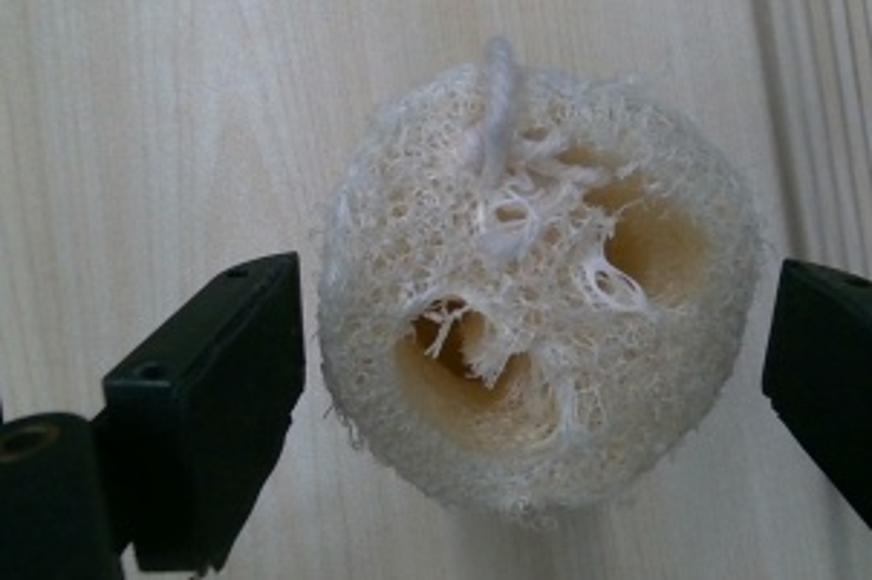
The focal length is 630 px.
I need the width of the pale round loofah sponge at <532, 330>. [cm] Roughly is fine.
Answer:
6
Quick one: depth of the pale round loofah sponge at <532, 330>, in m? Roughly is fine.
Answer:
0.08
